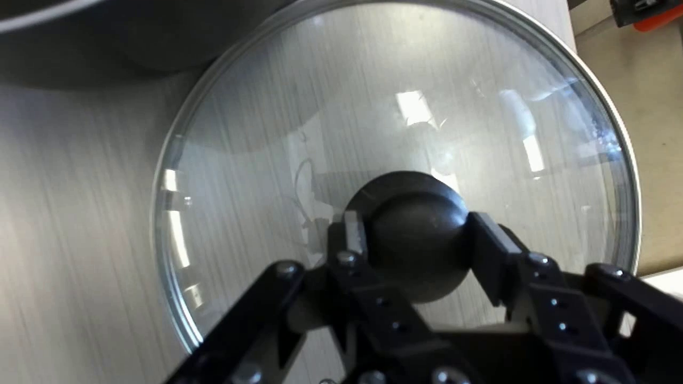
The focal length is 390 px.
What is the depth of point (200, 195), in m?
0.206
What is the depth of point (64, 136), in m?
0.202
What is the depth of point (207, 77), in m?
0.197
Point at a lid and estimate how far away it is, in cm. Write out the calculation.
Pixel: (435, 87)
Endpoints: (156, 190), (613, 108)
Size in the image = sqrt((613 - 156)^2 + (190 - 108)^2) = 464 px
Actual size: about 23.7 cm
Distance from the camera = focal length * actual size / size in the image = 390 * 23.7 / 464 = 19.9 cm
